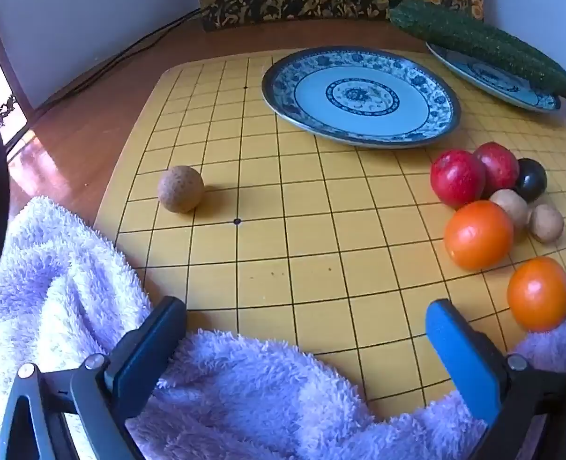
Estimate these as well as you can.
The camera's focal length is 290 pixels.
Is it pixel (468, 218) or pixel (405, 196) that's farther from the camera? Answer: pixel (405, 196)
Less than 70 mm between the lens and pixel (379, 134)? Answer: no
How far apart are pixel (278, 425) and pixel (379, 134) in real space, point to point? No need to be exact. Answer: around 165 mm
